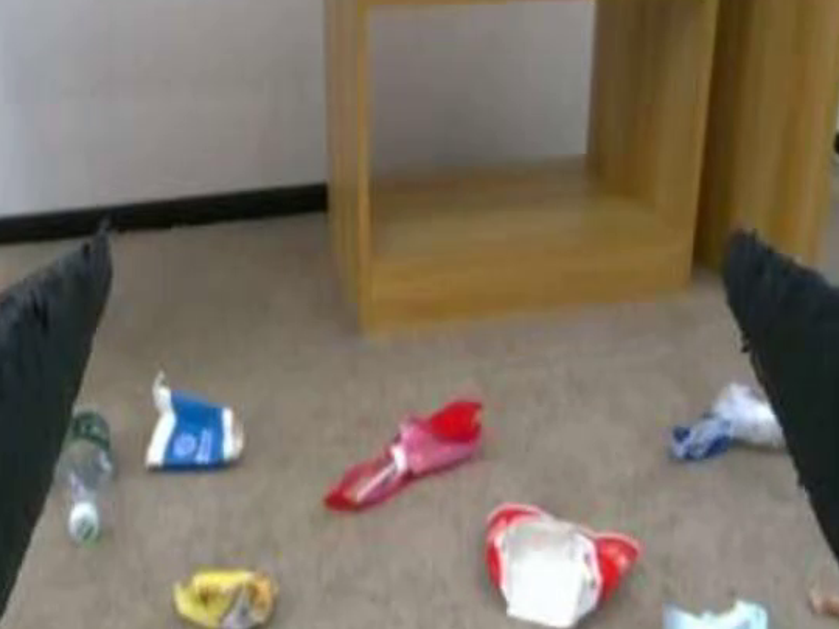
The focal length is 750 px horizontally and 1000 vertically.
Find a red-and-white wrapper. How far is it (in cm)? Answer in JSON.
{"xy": [552, 566], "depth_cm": 73.8}
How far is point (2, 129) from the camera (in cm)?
150.5
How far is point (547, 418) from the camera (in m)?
1.009
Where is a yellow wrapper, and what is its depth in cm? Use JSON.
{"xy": [230, 601], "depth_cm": 74.2}
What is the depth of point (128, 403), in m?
1.072
